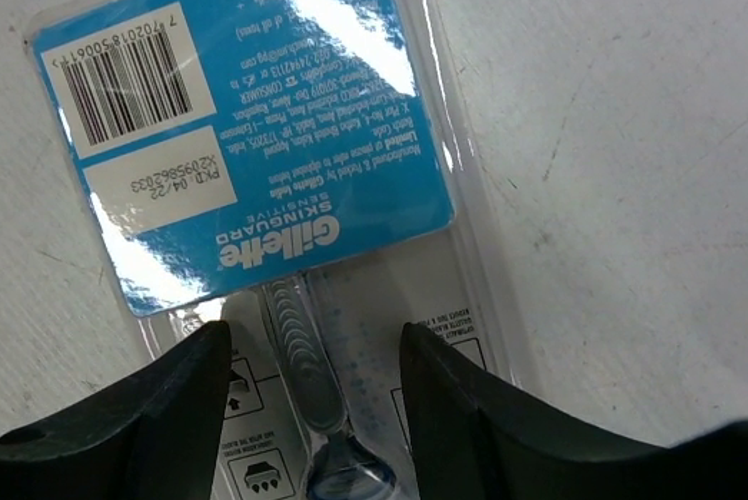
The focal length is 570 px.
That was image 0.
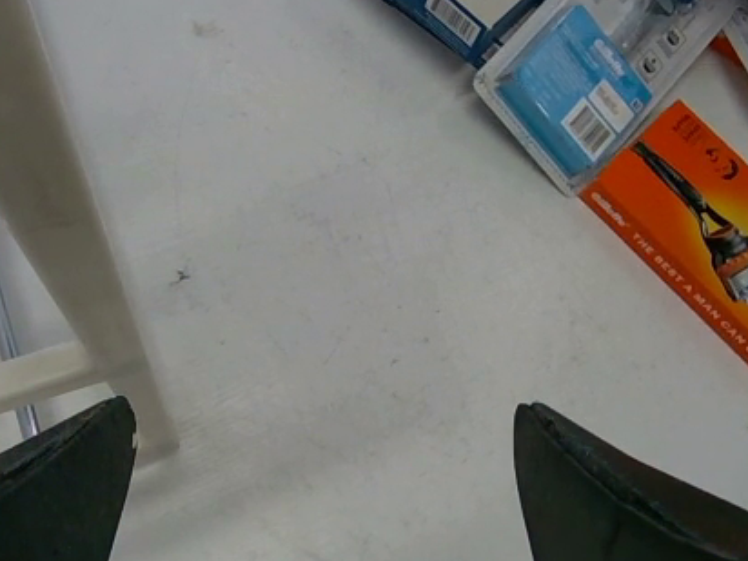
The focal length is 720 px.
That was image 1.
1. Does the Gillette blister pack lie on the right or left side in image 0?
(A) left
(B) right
A
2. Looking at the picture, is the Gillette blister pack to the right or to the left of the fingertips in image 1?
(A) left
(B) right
B
